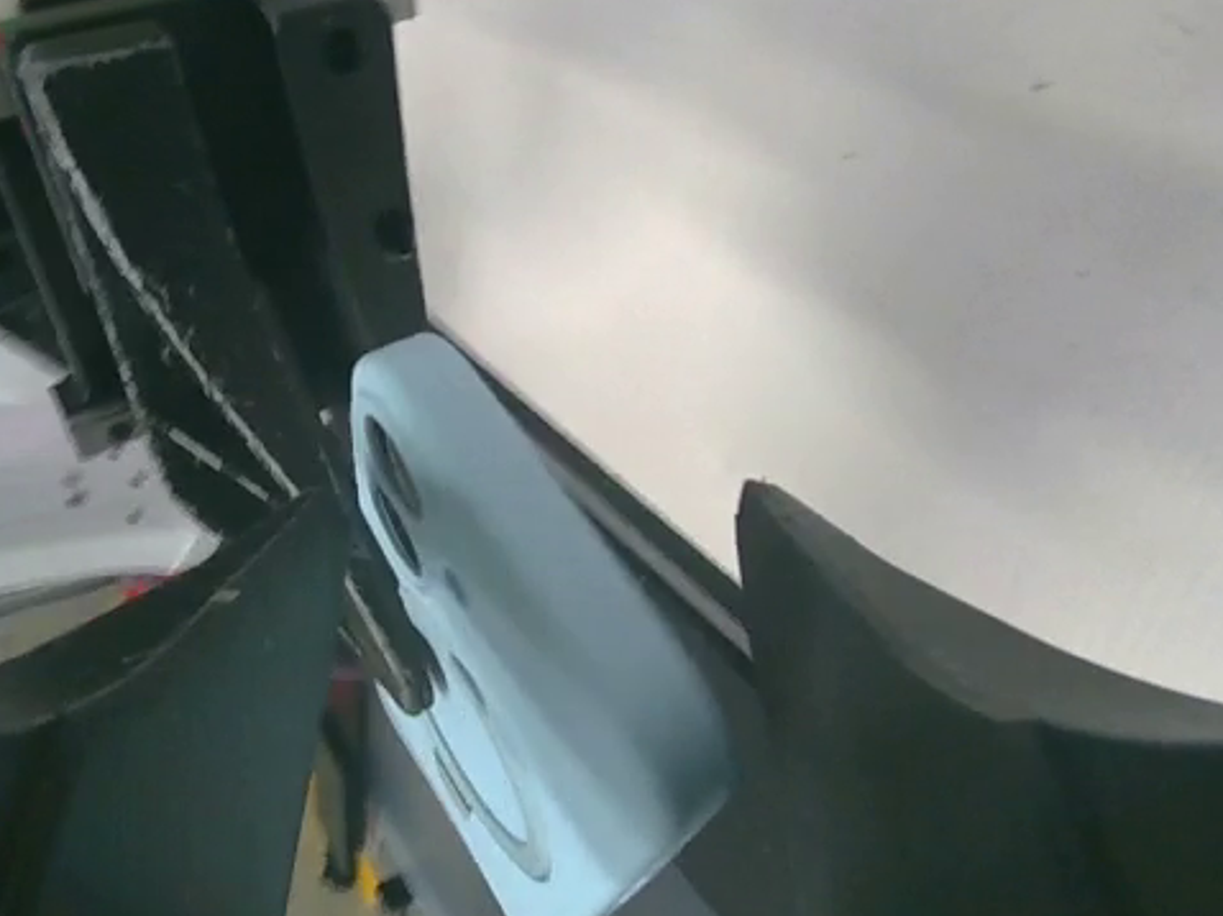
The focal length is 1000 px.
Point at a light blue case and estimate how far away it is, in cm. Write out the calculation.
Pixel: (574, 740)
Edges: (354, 373), (650, 876)
Size in pixels = √((650 - 354)² + (876 - 373)²) = 584 px
Actual size ≈ 7.7 cm
Distance = focal length · actual size / size in pixels = 1000 · 7.7 / 584 = 13.2 cm
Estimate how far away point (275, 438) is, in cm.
17.5
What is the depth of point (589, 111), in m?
0.405
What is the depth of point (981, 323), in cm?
27.5
